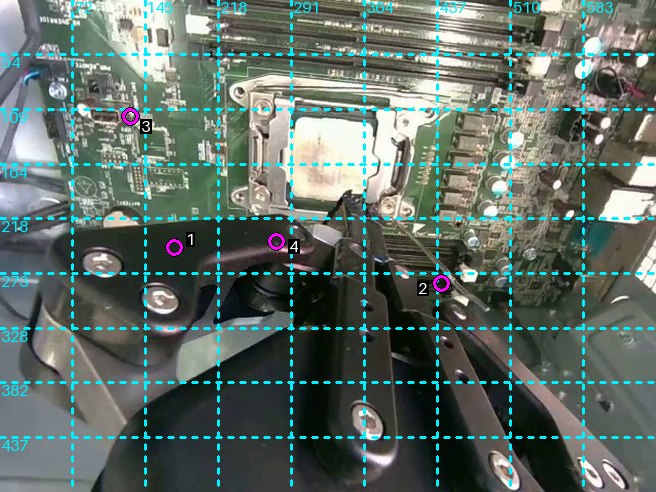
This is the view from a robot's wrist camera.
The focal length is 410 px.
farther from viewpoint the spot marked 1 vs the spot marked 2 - The spot marked 2
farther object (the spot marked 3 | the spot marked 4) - The spot marked 3
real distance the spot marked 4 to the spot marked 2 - 17.3 centimetres
